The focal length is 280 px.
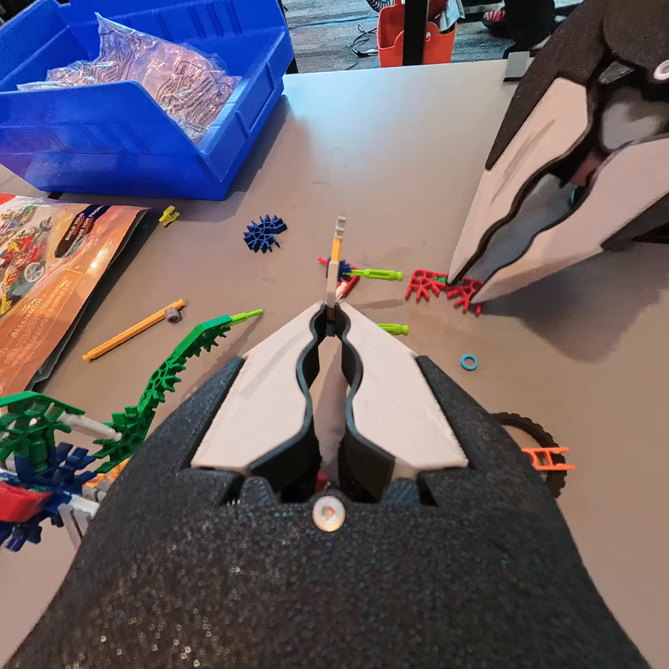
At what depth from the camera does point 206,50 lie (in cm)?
32.4

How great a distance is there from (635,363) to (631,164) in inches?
4.09

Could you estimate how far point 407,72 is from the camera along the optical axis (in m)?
0.312

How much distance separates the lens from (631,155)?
0.114 m

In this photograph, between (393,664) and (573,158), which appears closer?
(393,664)

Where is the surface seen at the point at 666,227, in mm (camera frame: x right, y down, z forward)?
(209, -67, 177)

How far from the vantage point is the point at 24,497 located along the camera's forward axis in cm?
8.3

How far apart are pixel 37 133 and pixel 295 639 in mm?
393

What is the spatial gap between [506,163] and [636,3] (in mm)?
57

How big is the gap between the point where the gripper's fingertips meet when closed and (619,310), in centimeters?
17.0

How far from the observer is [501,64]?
0.941ft

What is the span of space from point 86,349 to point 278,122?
299mm

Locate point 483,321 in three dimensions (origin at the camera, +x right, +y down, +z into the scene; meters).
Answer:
(0.095, -0.009, 0.180)

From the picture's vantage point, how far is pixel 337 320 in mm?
125

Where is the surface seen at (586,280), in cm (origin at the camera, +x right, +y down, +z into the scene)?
(16.0, -3.4, 17.8)

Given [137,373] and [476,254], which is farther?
[137,373]

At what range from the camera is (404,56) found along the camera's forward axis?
44.98 inches

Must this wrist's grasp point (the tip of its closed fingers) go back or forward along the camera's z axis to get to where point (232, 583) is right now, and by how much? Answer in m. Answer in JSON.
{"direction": "back", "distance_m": 0.109}

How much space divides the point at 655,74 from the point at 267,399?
182mm

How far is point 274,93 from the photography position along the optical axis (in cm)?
28.8

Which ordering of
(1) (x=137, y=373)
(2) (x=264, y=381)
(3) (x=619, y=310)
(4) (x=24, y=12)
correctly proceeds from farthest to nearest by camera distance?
(4) (x=24, y=12)
(1) (x=137, y=373)
(3) (x=619, y=310)
(2) (x=264, y=381)

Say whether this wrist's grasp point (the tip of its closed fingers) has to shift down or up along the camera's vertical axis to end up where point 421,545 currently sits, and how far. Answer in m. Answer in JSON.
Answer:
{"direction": "down", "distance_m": 0.051}

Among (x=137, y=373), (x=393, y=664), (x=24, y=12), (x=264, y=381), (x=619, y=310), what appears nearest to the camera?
(x=393, y=664)

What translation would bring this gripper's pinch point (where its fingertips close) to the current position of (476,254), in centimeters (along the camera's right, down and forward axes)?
(8.2, -3.1, 1.0)

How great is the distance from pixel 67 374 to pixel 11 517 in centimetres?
18.3

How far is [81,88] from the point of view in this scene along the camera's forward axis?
19.0 centimetres
